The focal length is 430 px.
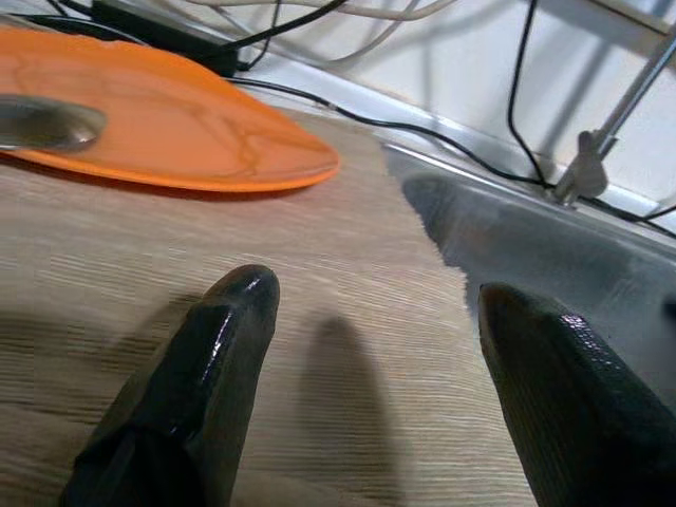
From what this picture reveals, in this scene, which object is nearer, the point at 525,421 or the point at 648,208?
the point at 525,421

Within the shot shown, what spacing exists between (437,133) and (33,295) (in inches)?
18.99

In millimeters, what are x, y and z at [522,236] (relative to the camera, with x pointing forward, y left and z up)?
(487, -205, 22)

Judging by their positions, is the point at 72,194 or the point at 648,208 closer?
the point at 72,194

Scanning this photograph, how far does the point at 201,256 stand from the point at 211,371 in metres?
0.09

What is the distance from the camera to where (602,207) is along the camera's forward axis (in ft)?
1.88

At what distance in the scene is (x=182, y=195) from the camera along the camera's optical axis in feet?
0.61

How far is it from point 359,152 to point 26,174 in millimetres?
240

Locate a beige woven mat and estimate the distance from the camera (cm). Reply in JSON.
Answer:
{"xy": [316, 276], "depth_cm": 15.5}

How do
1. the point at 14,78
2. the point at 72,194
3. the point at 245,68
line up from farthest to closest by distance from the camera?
the point at 245,68
the point at 14,78
the point at 72,194

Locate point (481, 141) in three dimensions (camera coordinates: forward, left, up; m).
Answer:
(0.533, -0.173, 0.143)

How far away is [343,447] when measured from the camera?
0.338ft

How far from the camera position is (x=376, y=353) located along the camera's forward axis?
0.14m

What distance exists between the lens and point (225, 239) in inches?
6.62

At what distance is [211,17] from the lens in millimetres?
449

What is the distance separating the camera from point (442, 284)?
7.36 inches

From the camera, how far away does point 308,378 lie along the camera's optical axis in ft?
0.38

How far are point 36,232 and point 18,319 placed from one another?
0.133 feet
